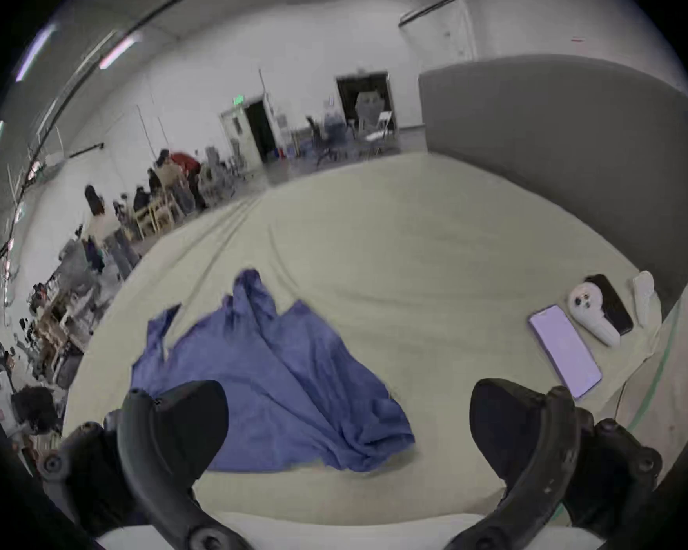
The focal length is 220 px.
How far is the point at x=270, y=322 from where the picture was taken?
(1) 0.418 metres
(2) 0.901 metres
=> 1
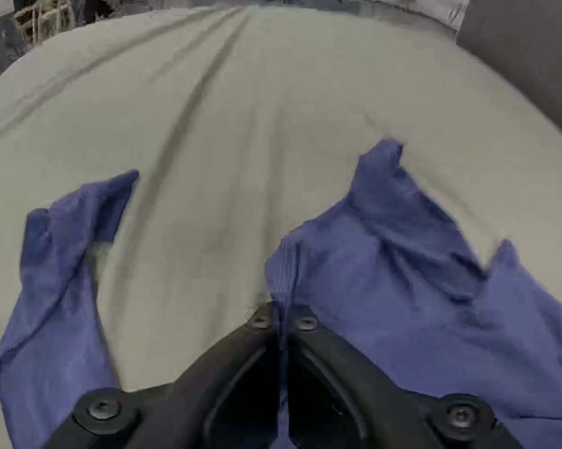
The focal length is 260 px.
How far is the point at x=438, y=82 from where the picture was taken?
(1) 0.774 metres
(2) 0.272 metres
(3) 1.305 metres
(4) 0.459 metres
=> 4
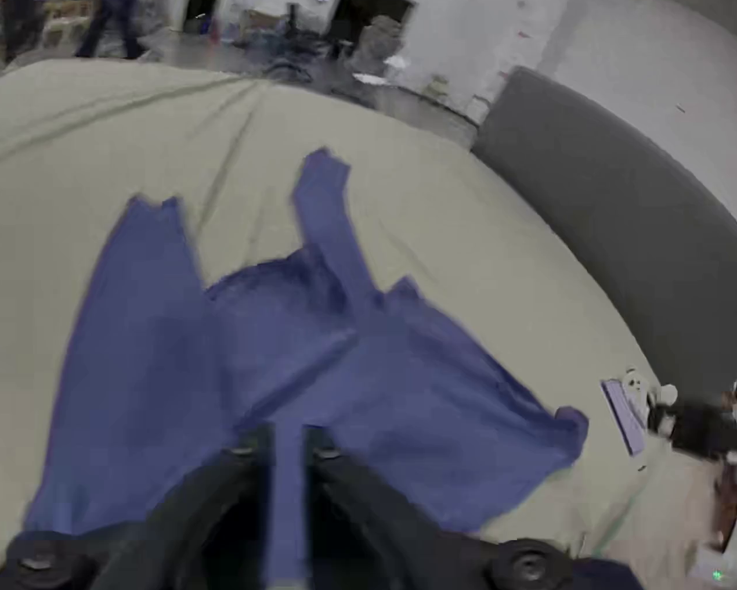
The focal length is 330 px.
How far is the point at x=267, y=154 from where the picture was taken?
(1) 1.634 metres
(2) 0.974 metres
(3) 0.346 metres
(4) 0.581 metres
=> 4
